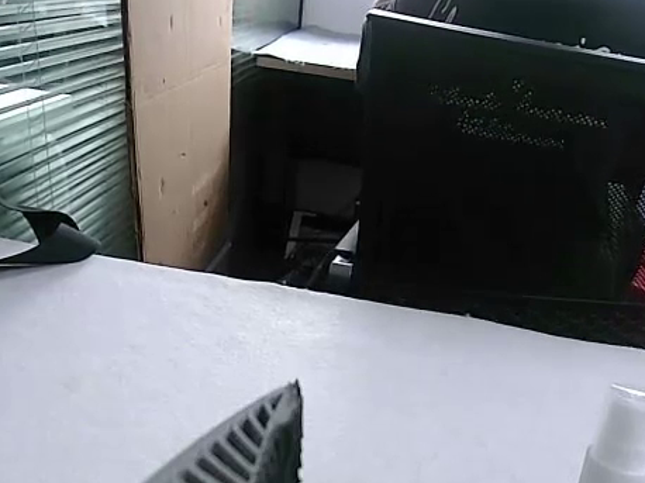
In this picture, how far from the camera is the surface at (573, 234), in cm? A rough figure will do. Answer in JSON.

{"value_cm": 62}

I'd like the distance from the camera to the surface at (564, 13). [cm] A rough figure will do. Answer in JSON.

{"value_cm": 83}

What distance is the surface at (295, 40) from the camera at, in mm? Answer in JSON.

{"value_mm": 1848}

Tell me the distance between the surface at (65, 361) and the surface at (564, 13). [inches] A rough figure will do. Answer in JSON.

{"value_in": 29}

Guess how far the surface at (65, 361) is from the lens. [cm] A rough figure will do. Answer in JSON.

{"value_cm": 43}

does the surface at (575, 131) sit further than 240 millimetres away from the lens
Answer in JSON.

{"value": true}

